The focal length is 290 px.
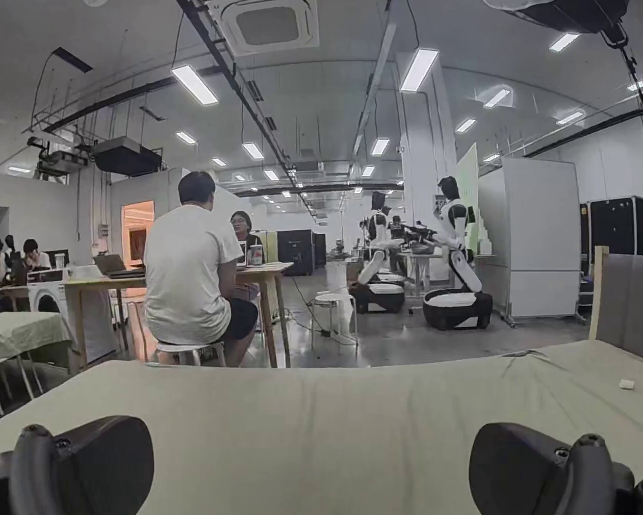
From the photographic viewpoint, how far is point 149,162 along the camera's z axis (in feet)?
19.130

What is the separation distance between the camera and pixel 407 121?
5.511 m

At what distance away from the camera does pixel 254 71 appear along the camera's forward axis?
562.9 cm

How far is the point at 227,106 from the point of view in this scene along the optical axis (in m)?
6.616

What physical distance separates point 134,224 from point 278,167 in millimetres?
4404

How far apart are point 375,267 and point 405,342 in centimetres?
132.9

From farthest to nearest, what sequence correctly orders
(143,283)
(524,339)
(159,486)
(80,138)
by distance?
(80,138) > (524,339) > (143,283) > (159,486)

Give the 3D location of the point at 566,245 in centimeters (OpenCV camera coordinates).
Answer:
(266.0, -20.2, 244.1)

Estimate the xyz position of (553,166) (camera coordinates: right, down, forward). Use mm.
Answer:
(2519, -1057, 2430)

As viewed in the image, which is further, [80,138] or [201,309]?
[80,138]

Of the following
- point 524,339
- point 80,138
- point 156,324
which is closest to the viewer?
point 156,324

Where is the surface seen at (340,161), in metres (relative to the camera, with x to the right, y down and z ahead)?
(0.612, -3.012, 8.812)

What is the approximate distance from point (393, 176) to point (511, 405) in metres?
8.181

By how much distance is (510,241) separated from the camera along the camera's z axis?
2610 mm

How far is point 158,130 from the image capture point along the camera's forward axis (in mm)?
7082

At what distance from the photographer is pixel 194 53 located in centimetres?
389.3

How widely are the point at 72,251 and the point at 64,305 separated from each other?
5.547 metres

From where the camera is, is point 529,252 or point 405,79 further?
point 405,79

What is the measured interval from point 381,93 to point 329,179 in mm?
3067

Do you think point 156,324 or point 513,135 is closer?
point 156,324

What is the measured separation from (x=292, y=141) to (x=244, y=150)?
152.2cm

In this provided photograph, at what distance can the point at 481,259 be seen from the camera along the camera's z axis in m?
3.414

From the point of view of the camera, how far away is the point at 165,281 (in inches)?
44.72
